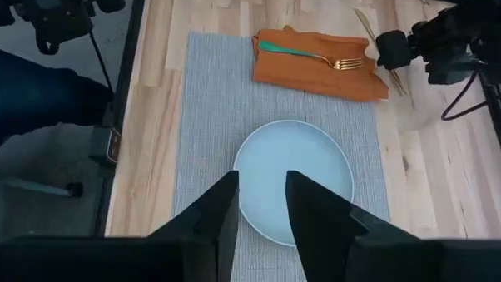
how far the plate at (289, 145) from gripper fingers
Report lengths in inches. 14.1 in.
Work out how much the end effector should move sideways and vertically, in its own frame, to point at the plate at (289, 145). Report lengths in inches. Right 3.1 in / down 4.8 in.
